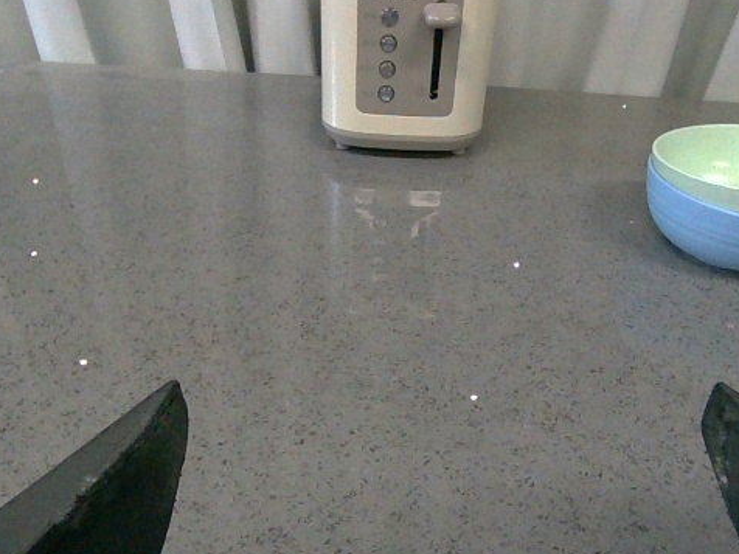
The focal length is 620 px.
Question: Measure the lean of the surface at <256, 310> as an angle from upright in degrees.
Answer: About 90°

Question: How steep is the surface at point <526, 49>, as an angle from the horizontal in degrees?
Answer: About 80°

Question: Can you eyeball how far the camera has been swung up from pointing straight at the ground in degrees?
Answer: About 57°

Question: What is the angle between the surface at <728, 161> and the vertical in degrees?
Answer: About 22°

